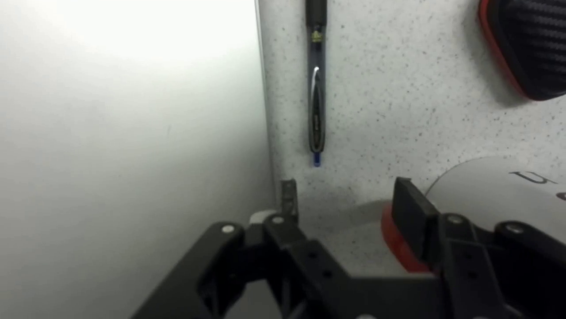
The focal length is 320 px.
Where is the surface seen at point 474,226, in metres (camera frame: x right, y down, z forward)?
(0.071, 0.025, 0.122)

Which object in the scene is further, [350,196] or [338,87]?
[350,196]

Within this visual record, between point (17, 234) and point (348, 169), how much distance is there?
215 millimetres

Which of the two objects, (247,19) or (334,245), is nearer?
(247,19)

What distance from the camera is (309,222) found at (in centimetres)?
22.2

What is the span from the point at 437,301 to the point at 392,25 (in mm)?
149

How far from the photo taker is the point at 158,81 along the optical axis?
17.9cm

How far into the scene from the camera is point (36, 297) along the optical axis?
0.725 ft

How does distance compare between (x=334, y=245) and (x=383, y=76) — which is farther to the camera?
(x=334, y=245)

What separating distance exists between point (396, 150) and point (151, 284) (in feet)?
0.604

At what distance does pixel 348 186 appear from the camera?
21.4 centimetres

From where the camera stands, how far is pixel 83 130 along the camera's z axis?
0.186 m

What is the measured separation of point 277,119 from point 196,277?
0.122 meters

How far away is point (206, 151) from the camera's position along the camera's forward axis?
192 millimetres

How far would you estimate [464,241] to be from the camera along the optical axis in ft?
0.337

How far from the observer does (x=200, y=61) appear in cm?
17.7

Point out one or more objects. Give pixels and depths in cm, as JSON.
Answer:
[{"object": "pen", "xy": [316, 102], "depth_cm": 19.2}, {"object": "small black case", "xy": [535, 49], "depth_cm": 16.5}, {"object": "white mug", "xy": [491, 191], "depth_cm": 16.7}]

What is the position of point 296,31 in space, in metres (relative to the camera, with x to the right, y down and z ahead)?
(0.007, -0.072, 0.182)
